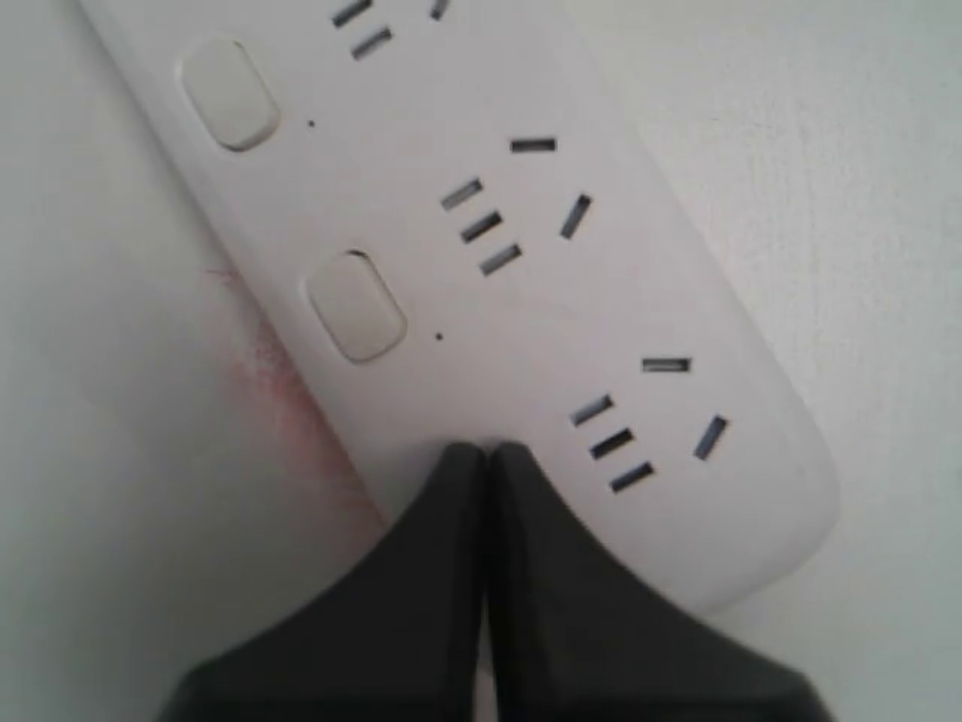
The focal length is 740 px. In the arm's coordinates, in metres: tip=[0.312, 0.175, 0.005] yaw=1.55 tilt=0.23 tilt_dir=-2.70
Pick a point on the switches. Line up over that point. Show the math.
Switches: at (353, 306)
Spot straight below the gripper: (496, 497)
Gap right in the picture ~ -0.025 m
Gap up in the picture ~ 0.036 m
Picture right, in the arm's axes = (cos(yaw), sin(yaw)) = (cos(1.55), sin(1.55)) = (0.021, 1.000)
Picture up, in the arm's axes = (-sin(yaw), cos(yaw)) = (-1.000, 0.021)
Move = gap right * picture right + gap up * picture up = -0.025 * (0.021, 1.000) + 0.036 * (-1.000, 0.021) = (-0.037, -0.024) m
New position = tip + move = (0.312, 0.175) + (-0.037, -0.024) = (0.275, 0.151) m
Distance to move = sqrt((-0.037)**2 + (-0.024)**2) = 0.044 m
Already lined up (within 0.02 m)? 0.044 >= 0.02, so no
